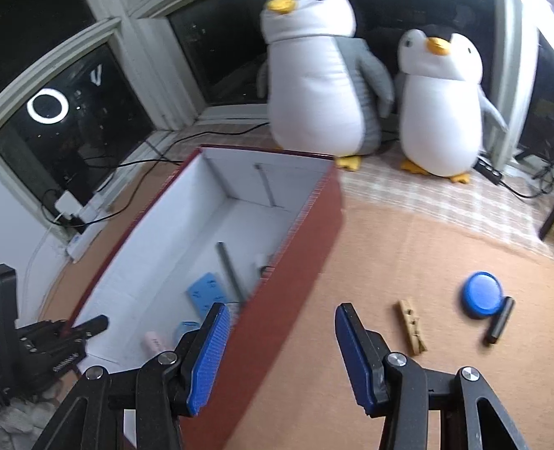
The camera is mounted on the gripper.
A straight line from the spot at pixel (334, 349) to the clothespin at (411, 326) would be 8 centimetres long.
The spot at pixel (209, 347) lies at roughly 8 centimetres from the camera.
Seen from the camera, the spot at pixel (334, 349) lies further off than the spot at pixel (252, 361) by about 4 centimetres.
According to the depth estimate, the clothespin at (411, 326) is 20 centimetres from the camera.
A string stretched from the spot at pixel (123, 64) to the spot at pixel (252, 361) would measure 68 centimetres.
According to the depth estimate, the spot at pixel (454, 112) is 23 centimetres from the camera.
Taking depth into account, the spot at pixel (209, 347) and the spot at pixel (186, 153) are 53 centimetres apart.
